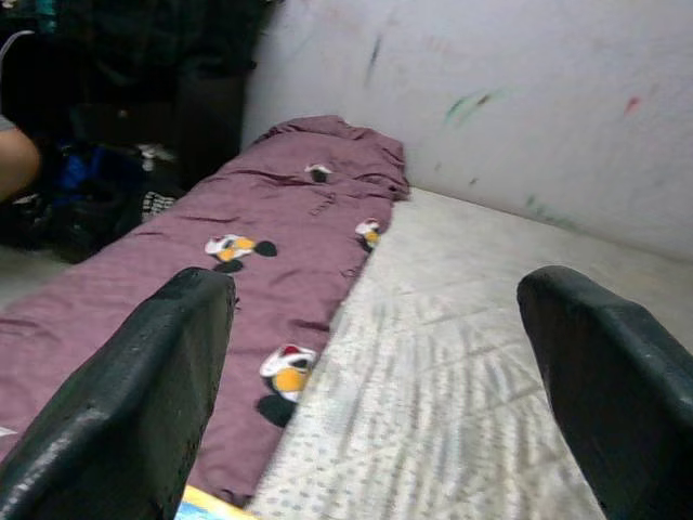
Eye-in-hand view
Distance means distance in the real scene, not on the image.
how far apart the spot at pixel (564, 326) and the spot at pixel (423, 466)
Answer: 50.8 cm
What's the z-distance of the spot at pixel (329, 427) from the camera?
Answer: 55.5 cm
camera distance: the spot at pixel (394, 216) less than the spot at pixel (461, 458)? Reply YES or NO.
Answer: NO
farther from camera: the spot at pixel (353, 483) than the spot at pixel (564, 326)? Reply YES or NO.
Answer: YES
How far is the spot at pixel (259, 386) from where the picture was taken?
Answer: 56.5 cm
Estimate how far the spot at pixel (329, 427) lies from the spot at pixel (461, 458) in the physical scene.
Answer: 16.8 cm
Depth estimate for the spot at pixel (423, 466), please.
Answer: 53.0 cm
